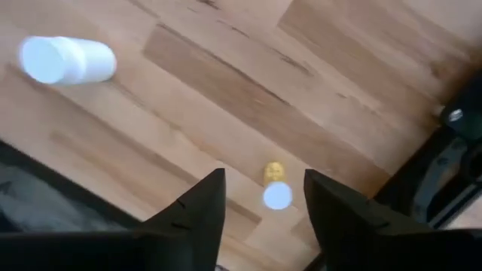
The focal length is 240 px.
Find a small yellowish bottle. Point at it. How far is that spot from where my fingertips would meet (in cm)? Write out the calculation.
Where the fingertips would meet: pixel (267, 178), depth ~ 10.9 cm
Small yellowish bottle: pixel (275, 187), depth ~ 22.0 cm
Ahead = object depth - fingertip depth = 22.0 - 10.9 = 11.1 cm
Right of the fingertips ~ 1.8 cm
Down from the fingertips ~ 2.8 cm
Distance = sqrt(ahead**2 + right**2 + down**2) = sqrt(11.1**2 + 1.8**2 + 2.8**2) = 11.6 cm
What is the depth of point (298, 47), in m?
0.24
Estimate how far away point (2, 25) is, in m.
0.25
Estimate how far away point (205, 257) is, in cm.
7.2
